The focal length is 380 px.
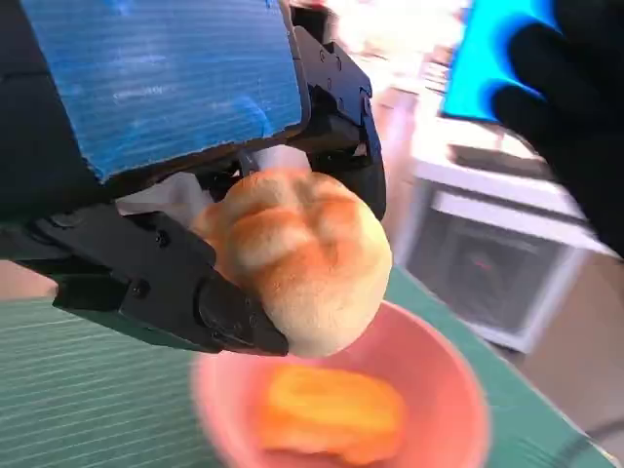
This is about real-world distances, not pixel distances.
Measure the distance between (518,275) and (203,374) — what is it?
1.185 metres

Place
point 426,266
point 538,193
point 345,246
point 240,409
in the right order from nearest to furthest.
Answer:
point 345,246
point 240,409
point 538,193
point 426,266

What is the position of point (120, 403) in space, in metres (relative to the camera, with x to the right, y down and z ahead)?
(-0.156, 0.137, 0.311)

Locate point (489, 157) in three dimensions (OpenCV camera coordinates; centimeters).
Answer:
(49.0, -21.6, 104.1)

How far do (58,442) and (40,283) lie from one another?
0.697 ft

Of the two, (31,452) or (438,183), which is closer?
(31,452)

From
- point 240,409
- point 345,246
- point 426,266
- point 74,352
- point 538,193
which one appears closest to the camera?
point 345,246

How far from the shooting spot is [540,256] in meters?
1.138

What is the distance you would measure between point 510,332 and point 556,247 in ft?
1.142

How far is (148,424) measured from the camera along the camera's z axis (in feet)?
0.980

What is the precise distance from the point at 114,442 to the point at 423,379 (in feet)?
0.801

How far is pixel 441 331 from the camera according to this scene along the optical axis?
481 millimetres

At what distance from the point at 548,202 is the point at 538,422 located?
2.282ft

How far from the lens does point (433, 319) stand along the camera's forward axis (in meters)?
0.501

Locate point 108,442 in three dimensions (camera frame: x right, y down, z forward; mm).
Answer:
(-150, 152, 281)

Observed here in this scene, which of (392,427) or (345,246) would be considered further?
(392,427)

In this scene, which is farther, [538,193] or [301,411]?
[538,193]

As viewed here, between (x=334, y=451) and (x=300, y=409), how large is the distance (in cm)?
3.8

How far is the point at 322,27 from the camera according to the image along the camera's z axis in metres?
1.451

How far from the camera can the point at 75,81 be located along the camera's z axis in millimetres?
50

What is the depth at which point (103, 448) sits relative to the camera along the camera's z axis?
0.275 meters

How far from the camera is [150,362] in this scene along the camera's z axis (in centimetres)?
35.3

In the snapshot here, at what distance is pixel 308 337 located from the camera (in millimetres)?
129
